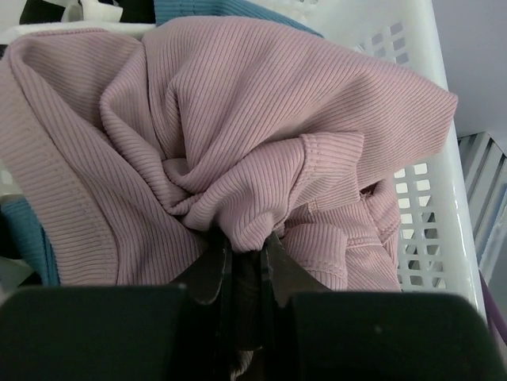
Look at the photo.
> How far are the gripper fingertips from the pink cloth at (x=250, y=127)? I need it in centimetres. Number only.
5.9
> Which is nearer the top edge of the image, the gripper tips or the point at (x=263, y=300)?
the gripper tips
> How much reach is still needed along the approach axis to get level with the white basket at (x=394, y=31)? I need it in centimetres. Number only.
12.4
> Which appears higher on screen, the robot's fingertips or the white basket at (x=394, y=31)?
the white basket at (x=394, y=31)
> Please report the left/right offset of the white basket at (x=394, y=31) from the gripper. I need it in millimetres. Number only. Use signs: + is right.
+91
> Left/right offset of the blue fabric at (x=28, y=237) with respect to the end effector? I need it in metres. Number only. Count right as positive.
-0.094
